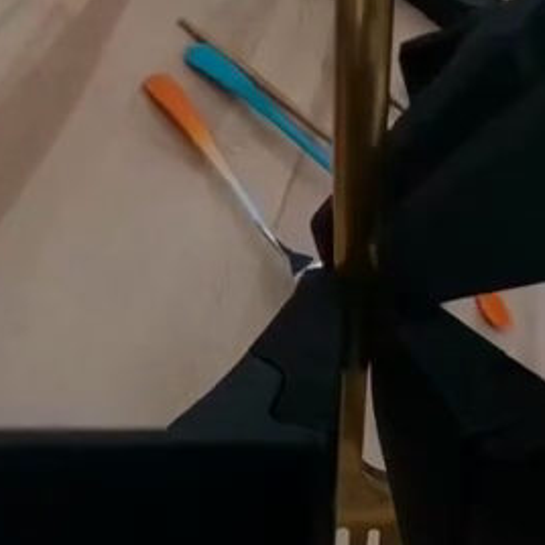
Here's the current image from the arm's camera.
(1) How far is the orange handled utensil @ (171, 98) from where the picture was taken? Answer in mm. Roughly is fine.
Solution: ~336 millimeters.
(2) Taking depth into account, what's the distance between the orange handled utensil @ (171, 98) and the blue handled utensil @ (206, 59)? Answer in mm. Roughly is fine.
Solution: ~40 millimeters.
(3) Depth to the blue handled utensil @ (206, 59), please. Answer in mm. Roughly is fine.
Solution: ~364 millimeters.
